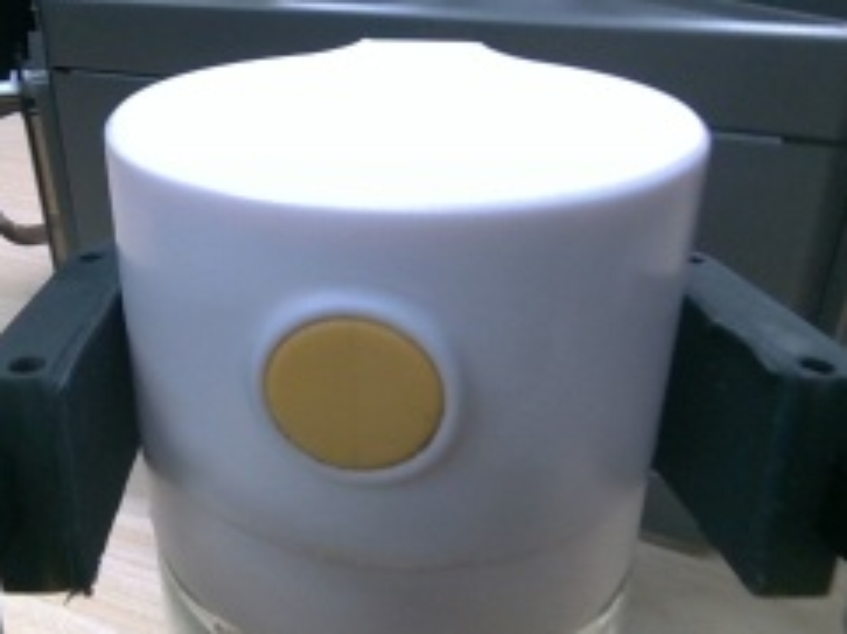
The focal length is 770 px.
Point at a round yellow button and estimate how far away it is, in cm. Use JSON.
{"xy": [355, 397], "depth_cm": 6.3}
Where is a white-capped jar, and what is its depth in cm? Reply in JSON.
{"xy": [449, 218], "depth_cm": 5.7}
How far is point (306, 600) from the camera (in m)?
0.074
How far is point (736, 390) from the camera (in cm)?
7.4
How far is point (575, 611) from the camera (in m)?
0.079
